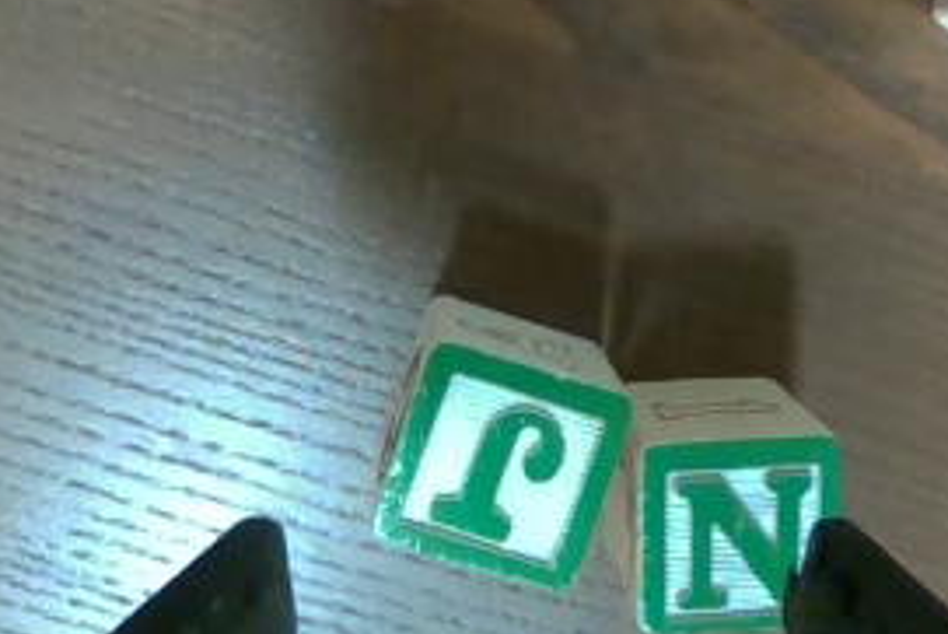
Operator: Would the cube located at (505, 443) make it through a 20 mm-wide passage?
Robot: No
